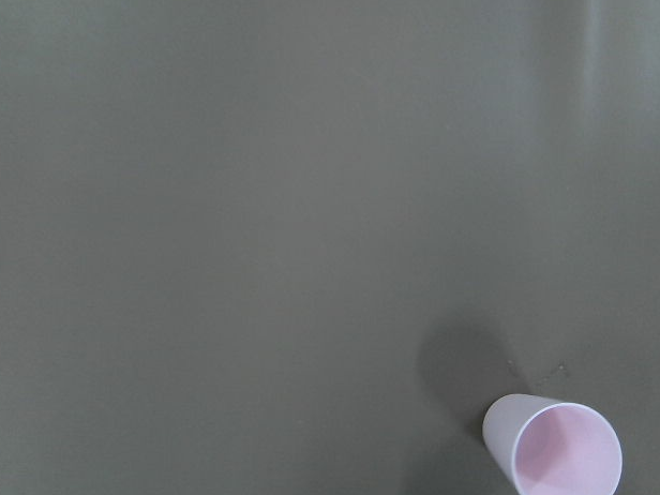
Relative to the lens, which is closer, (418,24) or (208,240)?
(208,240)

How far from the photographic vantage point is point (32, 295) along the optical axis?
0.402 meters

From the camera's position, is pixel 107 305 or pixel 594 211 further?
pixel 594 211

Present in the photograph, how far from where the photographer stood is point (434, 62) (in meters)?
0.447

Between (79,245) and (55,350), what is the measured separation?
0.087 metres

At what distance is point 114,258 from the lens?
409mm

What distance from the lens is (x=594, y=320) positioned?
17.23 inches

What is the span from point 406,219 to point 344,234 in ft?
0.183

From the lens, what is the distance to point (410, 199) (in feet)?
1.424

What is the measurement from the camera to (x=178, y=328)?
409 millimetres

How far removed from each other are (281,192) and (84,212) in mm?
163

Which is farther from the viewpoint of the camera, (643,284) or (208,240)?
(643,284)

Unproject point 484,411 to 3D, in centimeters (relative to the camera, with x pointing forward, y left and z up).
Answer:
(42.3, -13.1, -14.0)

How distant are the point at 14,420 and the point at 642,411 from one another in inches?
20.68

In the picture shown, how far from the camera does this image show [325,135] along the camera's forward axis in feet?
1.419

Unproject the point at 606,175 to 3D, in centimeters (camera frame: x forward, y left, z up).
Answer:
(45.1, -25.0, 6.5)

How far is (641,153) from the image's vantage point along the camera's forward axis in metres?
0.455

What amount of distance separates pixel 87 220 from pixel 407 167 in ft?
0.897

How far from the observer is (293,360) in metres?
0.414

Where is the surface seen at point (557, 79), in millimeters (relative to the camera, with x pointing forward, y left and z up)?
(455, -207, 153)

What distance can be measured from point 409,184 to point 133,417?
0.300 metres
